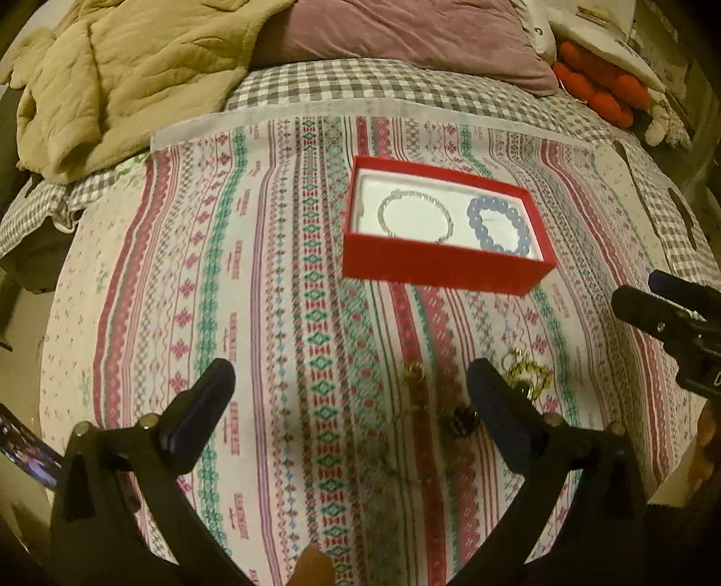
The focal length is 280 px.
Now determine: the surface at (x=157, y=270) or the surface at (x=179, y=362), which is farther from the camera?
The surface at (x=157, y=270).
Which sits further from the lens, the surface at (x=547, y=103) or the surface at (x=581, y=212)?
The surface at (x=547, y=103).
what depth is the surface at (x=156, y=260) at
Approximately 246 mm.
Estimate how far from the lens the surface at (x=426, y=98) is.
Approximately 342 mm.
What's the depth of the surface at (x=203, y=99) in this frame?
Approximately 306 mm.
How far do you reckon the surface at (x=157, y=270) is from the surface at (x=581, y=212)?
Approximately 544 mm.
